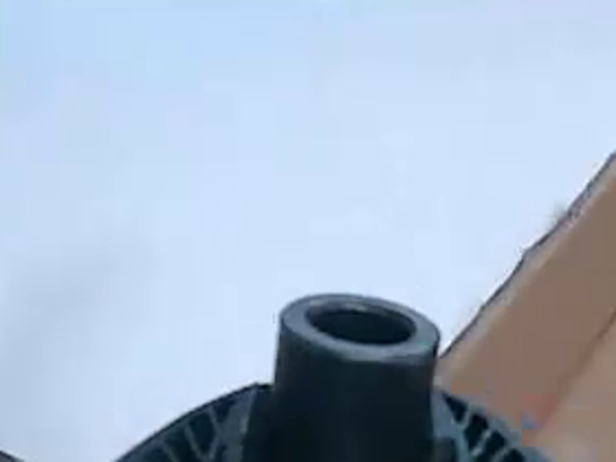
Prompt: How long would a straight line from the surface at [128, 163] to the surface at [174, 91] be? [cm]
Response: 5.9 cm

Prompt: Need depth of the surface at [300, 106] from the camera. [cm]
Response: Its depth is about 40.8 cm.

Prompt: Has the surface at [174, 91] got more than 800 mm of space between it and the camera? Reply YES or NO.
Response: NO

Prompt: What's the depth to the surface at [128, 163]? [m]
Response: Somewhere near 0.411 m.

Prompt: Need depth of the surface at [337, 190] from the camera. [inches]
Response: Roughly 13.8 in.

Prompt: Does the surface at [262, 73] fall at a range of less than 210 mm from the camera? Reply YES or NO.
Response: NO

